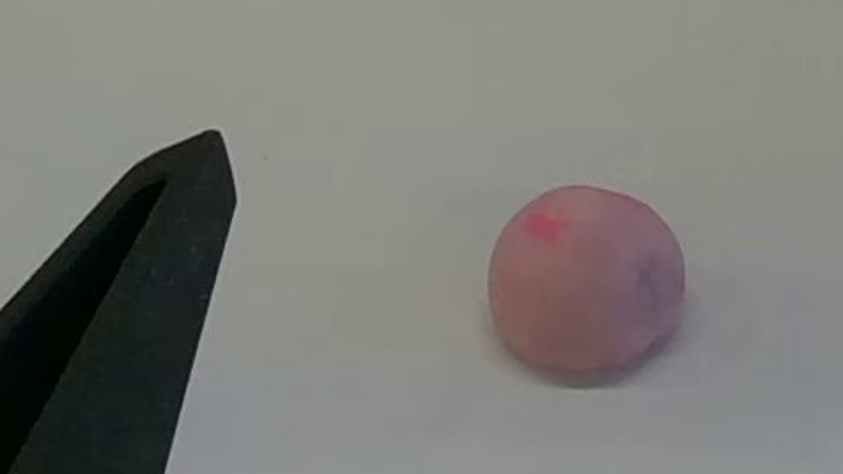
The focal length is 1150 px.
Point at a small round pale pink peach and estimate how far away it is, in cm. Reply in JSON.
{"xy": [587, 276], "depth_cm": 31.9}
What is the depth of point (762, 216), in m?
0.407
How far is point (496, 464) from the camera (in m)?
0.322
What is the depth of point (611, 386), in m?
0.344
